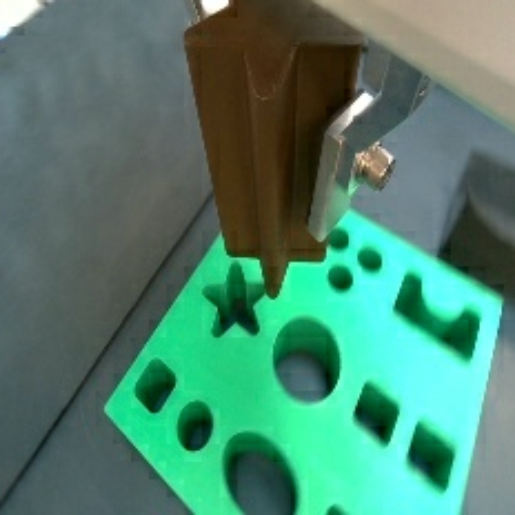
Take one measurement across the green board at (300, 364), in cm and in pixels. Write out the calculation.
Actual size ~ 27.1 cm
Endpoints: (134, 364), (489, 364)
Size in the image = 489 - 134 = 355 px
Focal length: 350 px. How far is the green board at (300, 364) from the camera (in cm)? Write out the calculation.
Distance from the camera = focal length * actual size / size in the image = 350 * 27.1 / 355 = 26.7 cm
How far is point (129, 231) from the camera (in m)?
0.344
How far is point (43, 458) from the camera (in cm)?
28.7
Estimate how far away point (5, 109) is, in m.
0.281
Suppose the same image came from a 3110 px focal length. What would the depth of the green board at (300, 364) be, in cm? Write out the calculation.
Distance from the camera = focal length * actual size / size in the image = 3110 * 27.1 / 355 = 237.4 cm
